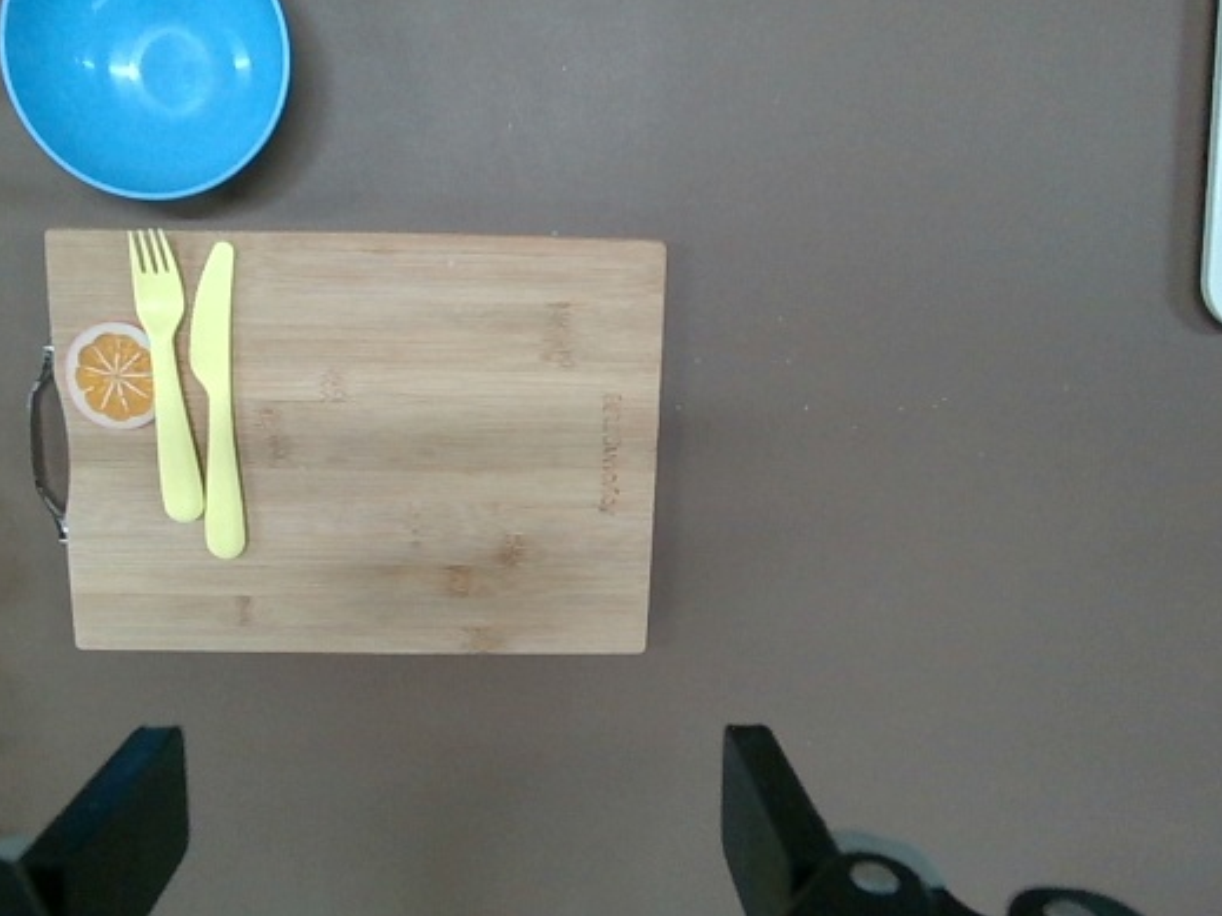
the orange @ x=111, y=389 camera distance: 48.7cm
the orange @ x=111, y=389 real width: 4.6cm
